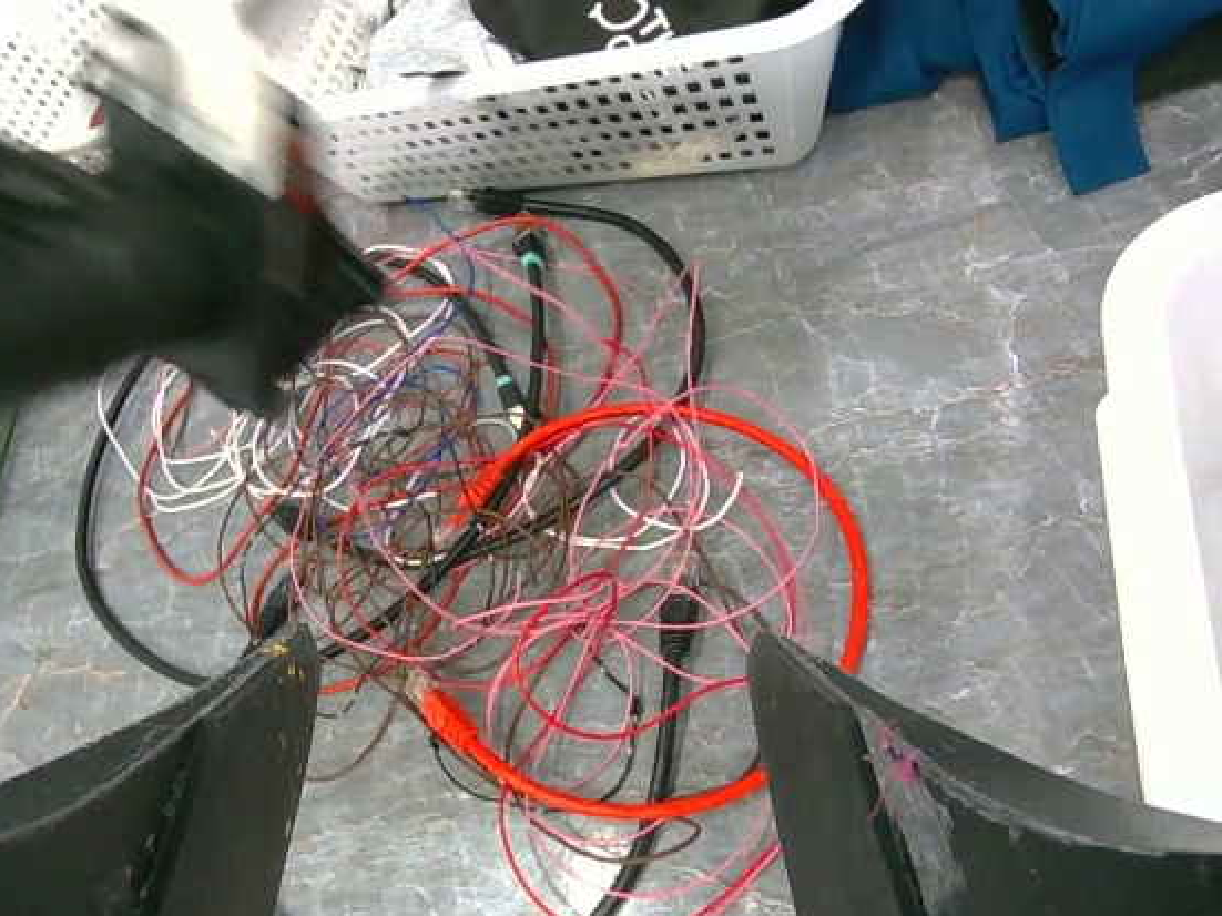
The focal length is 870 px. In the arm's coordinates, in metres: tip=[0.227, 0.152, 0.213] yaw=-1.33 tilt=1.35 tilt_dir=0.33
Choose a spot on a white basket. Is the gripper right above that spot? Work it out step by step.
White basket: at (732, 98)
Spot straight below the gripper: (754, 820)
Offset right in the picture ≈ 0.039 m (measured in the arm's xy plane; from this camera angle, the point appears left of the landing spot)
Offset up in the picture ≈ 0.285 m
Picture right, in the arm's axes = (cos(yaw), sin(yaw)) = (cos(-1.33), sin(-1.33)) = (0.238, -0.971)
Picture up, in the arm's axes = (-sin(yaw), cos(yaw)) = (0.971, 0.238)
Move = offset right × picture right + offset up × picture up = 0.039 × (0.238, -0.971) + 0.285 × (0.971, 0.238) = (0.286, 0.030) m
New position = tip + move = (0.227, 0.152) + (0.286, 0.030) = (0.513, 0.182) m
Distance to move = √(0.286² + 0.030²) = 0.288 m
Lined up (within 0.02 m)? 0.288 ≥ 0.02, so no
